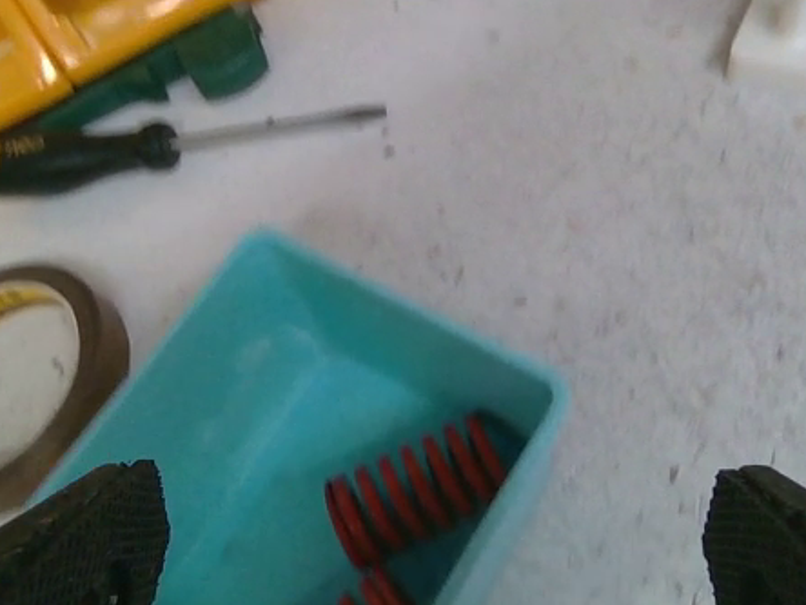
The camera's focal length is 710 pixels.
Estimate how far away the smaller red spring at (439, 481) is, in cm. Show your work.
Real size ≈ 5.0 cm
Endpoints: (336, 530), (496, 455)
Size in the image = √((496 − 336)² + (530 − 455)²) = 177 px
Depth = focal length × real size ÷ size in the image = 710 × 5.0 ÷ 177 = 20.1 cm
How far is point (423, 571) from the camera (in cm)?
21.7
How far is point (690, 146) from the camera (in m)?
0.281
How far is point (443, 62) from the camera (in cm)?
32.9
